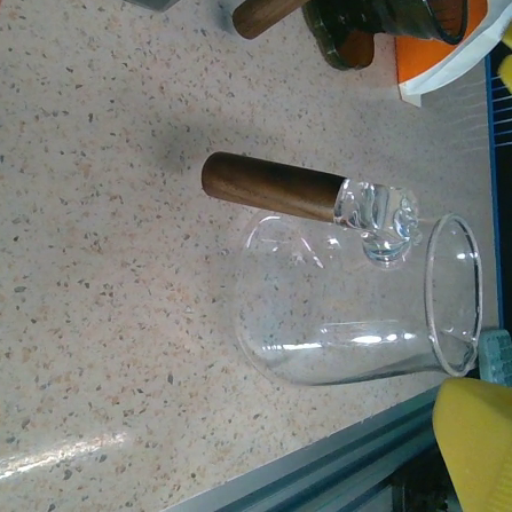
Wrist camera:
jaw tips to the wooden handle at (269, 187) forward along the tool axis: 112 mm.
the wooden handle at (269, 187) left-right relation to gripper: Right.
